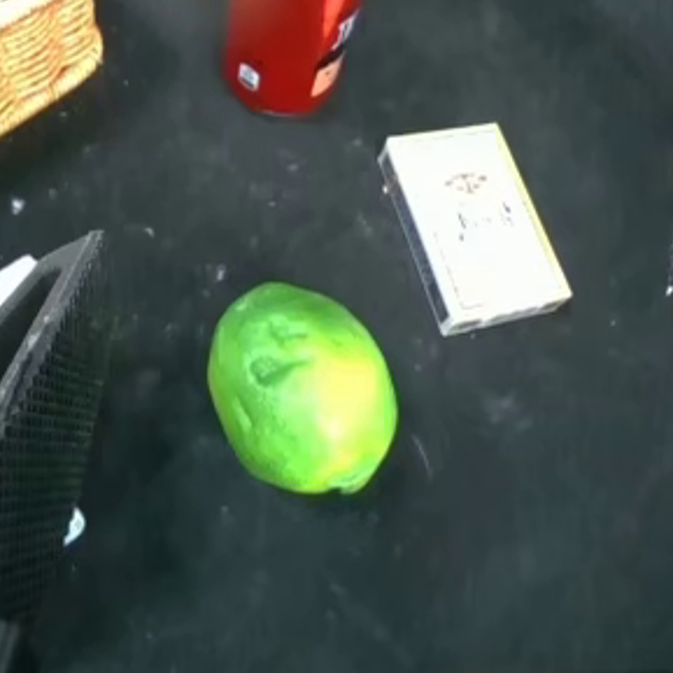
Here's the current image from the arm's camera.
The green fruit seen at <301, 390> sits 10 in from the camera.
